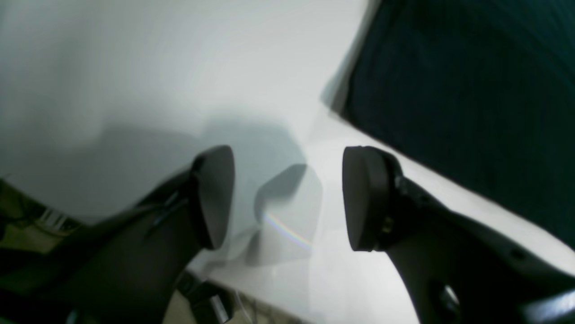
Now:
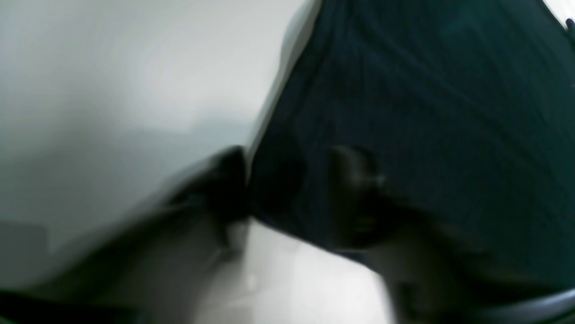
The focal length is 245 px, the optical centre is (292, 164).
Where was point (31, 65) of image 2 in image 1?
[187, 16]
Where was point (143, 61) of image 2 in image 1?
[257, 11]
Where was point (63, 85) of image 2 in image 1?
[207, 28]
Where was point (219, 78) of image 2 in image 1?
[310, 21]
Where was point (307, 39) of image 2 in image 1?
out of view
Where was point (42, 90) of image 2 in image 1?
[195, 32]
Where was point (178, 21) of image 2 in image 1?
out of view
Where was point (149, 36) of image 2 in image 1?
out of view
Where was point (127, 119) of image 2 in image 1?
[249, 51]
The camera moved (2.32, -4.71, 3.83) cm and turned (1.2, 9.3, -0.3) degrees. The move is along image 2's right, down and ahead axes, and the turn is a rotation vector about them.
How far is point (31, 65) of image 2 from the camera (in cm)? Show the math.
Match in image 1: (187, 16)
Lens distortion: too large to triangulate
Depth ≈ 10.1 cm
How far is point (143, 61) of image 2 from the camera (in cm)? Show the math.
Match in image 1: (257, 11)
Lens distortion: small
Corrected for the turn = (257, 11) rotated by (-1.2, -9.3, 0.3) degrees = (217, 12)
Shift in x = 217 − 143 = 74 px
Pixels from centre = 217 − 292 = -75 px
Depth = (focal length × move right − pixels from centre × move ahead) / shift = (245 × 2.32 − (-75) × 3.83) / 74 = (568.4 − (-287.25)) / 74 = 855.65 / 74 = 11.6 cm
